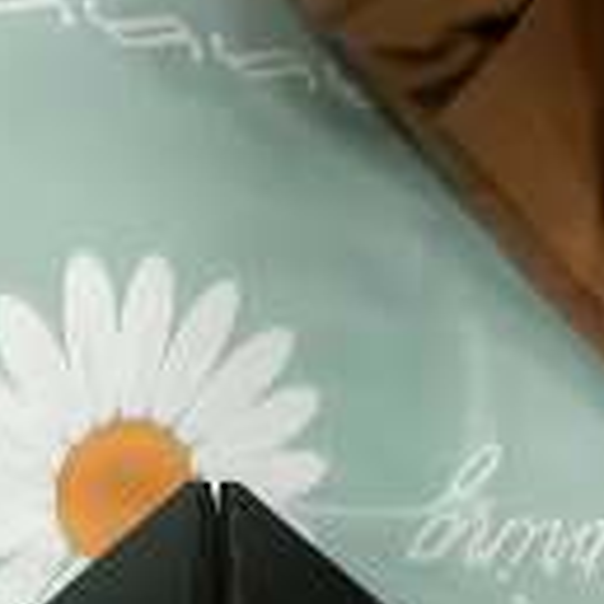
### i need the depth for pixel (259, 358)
30.5 centimeters

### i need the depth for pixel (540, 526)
36.0 centimeters

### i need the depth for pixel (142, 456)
28.9 centimeters

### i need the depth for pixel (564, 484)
36.4 centimeters

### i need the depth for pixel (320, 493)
31.8 centimeters

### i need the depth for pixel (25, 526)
27.4 centimeters

